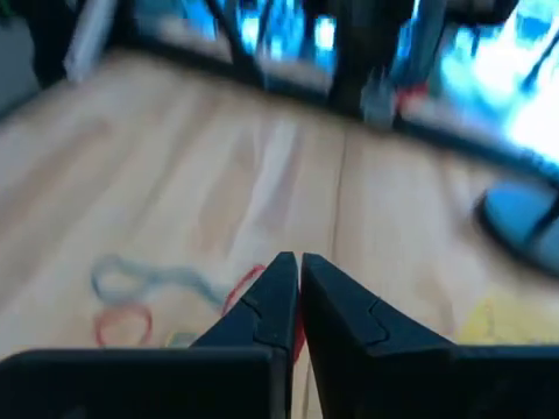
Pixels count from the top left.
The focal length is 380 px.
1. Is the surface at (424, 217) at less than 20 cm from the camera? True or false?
False
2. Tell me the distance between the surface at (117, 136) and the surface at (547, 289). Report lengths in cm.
51.9 cm
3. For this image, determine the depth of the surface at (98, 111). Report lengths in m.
0.462 m
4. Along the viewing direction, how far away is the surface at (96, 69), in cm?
53.6 cm
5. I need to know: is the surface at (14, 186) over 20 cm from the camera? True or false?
True
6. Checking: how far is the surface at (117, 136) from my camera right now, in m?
0.434 m
